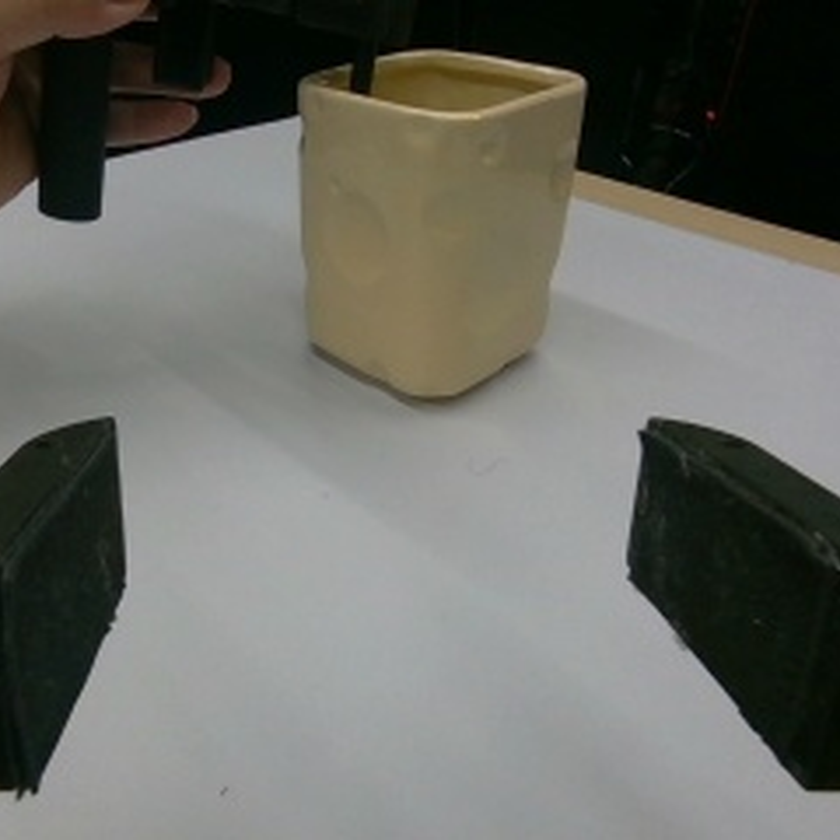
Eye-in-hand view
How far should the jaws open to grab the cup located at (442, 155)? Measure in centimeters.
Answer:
Approximately 9.5cm
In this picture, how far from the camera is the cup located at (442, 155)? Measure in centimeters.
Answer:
Approximately 23.2cm
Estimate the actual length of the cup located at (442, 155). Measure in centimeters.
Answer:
Approximately 13.7cm
